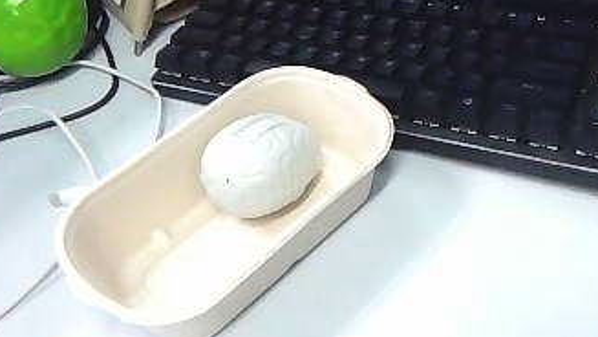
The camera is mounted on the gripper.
Check whether the width of the white ball is under 10cm.
Answer: Yes
